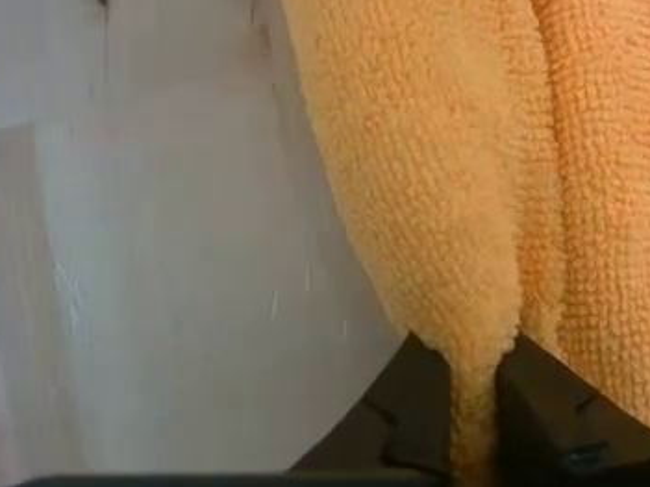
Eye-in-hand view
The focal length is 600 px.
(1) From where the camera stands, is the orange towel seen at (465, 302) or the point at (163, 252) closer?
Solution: orange towel seen at (465, 302)
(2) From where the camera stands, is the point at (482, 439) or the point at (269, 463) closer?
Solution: point at (482, 439)
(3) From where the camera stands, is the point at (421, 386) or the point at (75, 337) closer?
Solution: point at (421, 386)
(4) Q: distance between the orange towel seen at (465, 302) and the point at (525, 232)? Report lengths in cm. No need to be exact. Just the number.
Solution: 2
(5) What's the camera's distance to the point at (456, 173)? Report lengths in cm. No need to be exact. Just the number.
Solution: 9
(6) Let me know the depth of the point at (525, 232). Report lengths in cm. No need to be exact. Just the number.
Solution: 10
